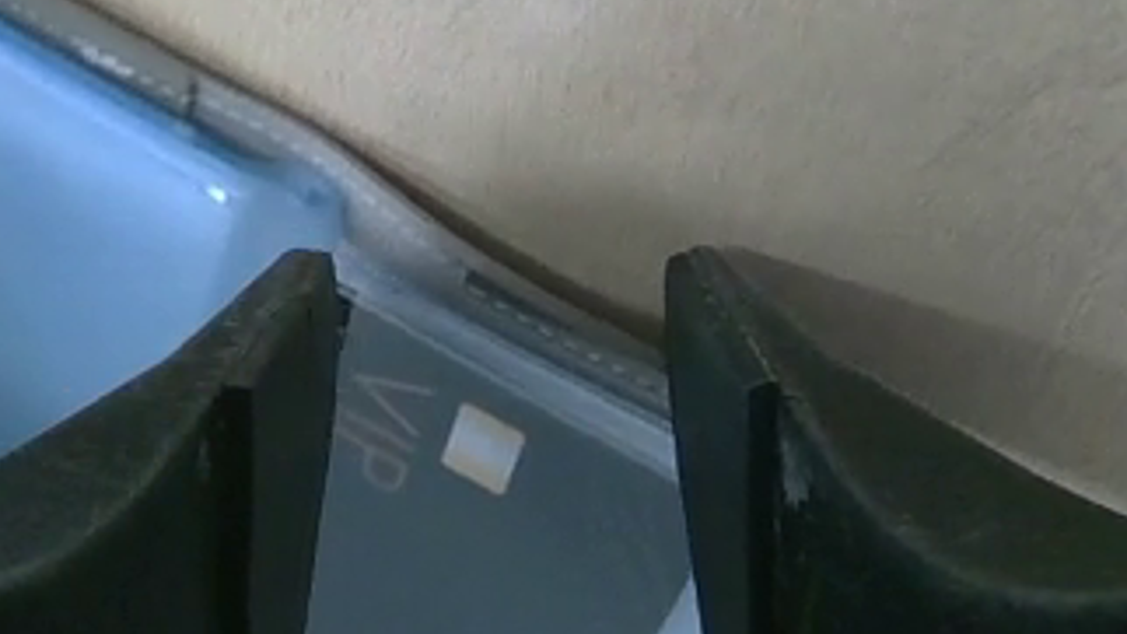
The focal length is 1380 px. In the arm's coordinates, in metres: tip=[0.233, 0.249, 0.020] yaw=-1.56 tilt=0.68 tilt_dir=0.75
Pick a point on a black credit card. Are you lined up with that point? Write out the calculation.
Black credit card: at (502, 558)
Spot straight below the gripper: (550, 233)
Gap right in the picture ≈ -0.002 m
Gap up in the picture ≈ -0.042 m
Picture right, in the arm's axes = (cos(yaw), sin(yaw)) = (cos(-1.56), sin(-1.56)) = (0.011, -1.000)
Picture up, in the arm's axes = (-sin(yaw), cos(yaw)) = (1.000, 0.011)
Move = gap right × picture right + gap up × picture up = -0.002 × (0.011, -1.000) + (-0.042) × (1.000, 0.011) = (-0.042, 0.002) m
Target = tip + move = (0.233, 0.249) + (-0.042, 0.002) = (0.191, 0.251) m
Distance to move = √((-0.042)² + 0.002²) = 0.042 m
Lined up (within 0.02 m)? 0.042 ≥ 0.02, so no
